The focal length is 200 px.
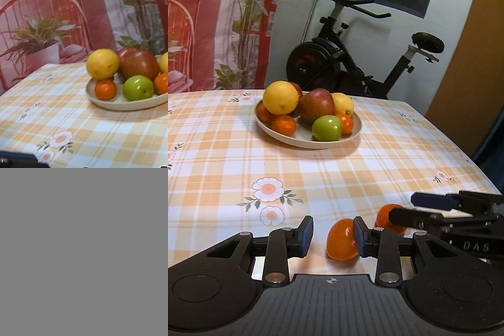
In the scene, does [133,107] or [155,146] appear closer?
[155,146]

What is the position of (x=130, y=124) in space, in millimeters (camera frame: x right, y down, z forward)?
(65, 56, 270)

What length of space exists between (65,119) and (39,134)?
53 mm

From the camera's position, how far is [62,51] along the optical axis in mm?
857

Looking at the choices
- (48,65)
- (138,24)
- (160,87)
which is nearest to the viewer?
(160,87)

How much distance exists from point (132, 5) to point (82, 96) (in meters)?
0.687

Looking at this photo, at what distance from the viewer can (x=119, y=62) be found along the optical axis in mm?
349

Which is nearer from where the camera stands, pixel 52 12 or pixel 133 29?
pixel 52 12

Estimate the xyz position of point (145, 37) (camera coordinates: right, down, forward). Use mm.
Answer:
(299, -247, 972)

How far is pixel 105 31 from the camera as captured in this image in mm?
904

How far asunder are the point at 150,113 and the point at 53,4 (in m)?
0.676

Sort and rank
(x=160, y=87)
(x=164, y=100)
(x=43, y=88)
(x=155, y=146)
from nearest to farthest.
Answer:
(x=155, y=146), (x=164, y=100), (x=160, y=87), (x=43, y=88)

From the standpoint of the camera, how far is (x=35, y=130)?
1.149ft

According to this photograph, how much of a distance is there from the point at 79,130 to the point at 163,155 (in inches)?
5.55

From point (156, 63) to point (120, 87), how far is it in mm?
92

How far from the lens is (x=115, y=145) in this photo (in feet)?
0.790

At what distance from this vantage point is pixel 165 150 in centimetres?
20.2

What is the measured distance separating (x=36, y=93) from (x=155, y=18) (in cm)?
74.6

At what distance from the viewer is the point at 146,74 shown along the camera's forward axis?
305 mm

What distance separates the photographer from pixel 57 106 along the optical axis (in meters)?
0.409

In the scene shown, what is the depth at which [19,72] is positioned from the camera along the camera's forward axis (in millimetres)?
815

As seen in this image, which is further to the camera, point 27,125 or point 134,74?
point 27,125

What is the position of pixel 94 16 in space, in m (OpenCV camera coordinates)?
(0.035, -0.303, 0.866)
